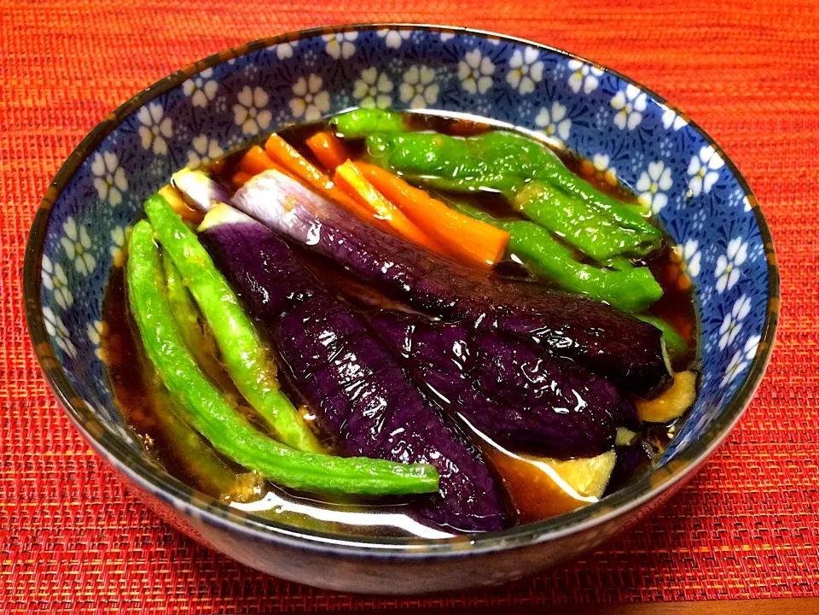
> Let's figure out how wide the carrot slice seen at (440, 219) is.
~0.9 centimetres
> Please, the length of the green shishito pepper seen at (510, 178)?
~9.3 centimetres
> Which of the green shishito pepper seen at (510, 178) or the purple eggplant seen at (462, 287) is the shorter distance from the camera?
the purple eggplant
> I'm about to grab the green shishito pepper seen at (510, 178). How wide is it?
~1.6 centimetres
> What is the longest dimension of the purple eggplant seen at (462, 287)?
~11.0 centimetres
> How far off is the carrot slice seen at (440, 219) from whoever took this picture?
~27.7 centimetres
